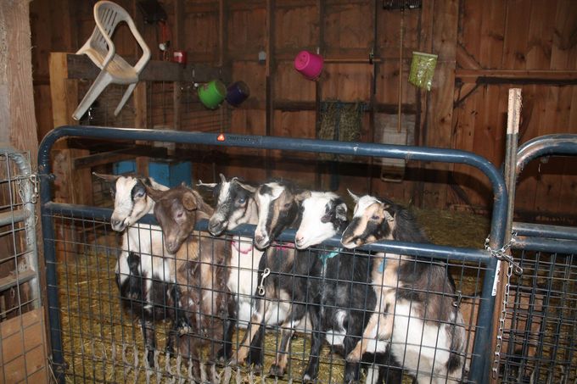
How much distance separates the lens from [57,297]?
278 centimetres

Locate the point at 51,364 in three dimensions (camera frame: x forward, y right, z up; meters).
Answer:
(2.85, -1.46, -1.07)

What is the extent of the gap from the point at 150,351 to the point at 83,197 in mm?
2476

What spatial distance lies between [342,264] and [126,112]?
429 cm

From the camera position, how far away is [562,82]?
22.6ft

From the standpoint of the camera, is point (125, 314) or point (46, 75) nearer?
point (125, 314)

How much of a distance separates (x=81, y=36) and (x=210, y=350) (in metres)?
8.71

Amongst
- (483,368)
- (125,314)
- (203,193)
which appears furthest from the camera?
(203,193)

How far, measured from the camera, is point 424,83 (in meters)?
7.42

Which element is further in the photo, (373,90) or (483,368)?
(373,90)

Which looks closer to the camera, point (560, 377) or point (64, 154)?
point (560, 377)

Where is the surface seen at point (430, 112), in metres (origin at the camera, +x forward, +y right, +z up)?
(7.54, 2.32, 1.30)

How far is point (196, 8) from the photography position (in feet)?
28.2

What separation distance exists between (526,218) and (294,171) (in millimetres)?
3930

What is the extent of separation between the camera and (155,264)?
352cm

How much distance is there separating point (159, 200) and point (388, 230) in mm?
1492

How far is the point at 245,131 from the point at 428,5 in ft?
12.5

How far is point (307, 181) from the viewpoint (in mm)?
8438

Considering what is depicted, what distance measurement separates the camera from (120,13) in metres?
5.08

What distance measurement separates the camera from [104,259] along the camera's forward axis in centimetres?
558

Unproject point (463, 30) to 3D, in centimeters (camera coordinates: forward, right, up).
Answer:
(727, 275, 255)

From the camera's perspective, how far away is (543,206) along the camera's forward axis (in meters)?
7.23

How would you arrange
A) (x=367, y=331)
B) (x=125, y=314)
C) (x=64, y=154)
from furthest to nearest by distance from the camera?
(x=64, y=154) → (x=125, y=314) → (x=367, y=331)
